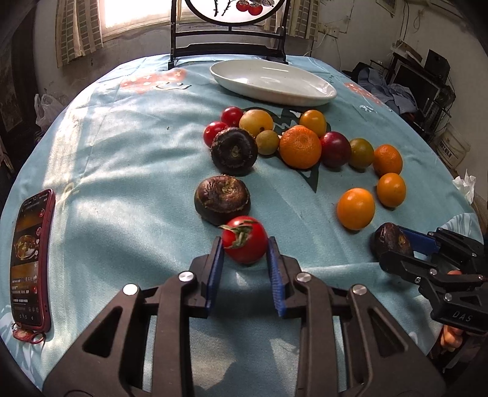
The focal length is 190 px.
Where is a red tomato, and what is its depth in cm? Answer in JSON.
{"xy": [244, 237], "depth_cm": 10.5}
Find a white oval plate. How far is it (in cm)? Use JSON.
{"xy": [258, 79], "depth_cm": 35.4}
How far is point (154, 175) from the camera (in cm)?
16.5
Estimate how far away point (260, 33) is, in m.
0.428
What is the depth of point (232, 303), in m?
0.102
